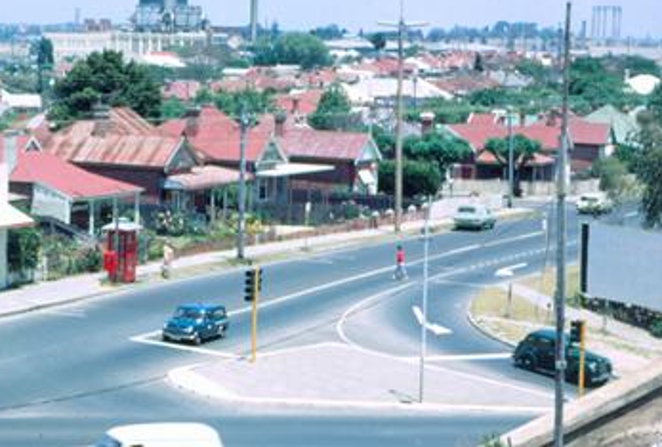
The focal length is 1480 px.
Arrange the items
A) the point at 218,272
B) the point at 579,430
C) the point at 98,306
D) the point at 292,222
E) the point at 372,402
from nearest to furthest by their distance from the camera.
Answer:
the point at 579,430 < the point at 372,402 < the point at 98,306 < the point at 218,272 < the point at 292,222

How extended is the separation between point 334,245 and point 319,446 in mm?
34464

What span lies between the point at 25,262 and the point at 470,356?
15862 mm

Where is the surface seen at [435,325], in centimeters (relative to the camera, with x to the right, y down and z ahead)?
(307, 302, 4433)

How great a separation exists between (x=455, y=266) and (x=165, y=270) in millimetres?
12411

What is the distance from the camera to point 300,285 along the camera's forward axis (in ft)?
167

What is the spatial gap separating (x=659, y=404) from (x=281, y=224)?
139ft

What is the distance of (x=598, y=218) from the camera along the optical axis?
236 ft

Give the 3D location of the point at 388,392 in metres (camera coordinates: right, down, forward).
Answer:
(1.32, 3.94, 34.85)

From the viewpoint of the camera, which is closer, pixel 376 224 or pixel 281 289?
pixel 281 289

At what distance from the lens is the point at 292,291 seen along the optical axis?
49.5 m

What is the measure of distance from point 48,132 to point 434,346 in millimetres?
33849

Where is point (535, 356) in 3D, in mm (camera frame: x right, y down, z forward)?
(5115, 3352, 38146)

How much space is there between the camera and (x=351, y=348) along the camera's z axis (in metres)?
39.9

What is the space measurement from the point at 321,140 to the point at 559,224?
54.6 m

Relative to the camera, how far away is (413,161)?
80391mm

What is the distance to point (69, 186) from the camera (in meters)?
54.6

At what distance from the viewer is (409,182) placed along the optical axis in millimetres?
80173

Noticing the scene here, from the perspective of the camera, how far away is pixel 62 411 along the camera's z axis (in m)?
30.8

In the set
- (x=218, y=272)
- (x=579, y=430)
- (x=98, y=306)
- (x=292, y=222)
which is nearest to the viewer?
(x=579, y=430)

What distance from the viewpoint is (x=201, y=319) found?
39.6 metres

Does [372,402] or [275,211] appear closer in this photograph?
[372,402]
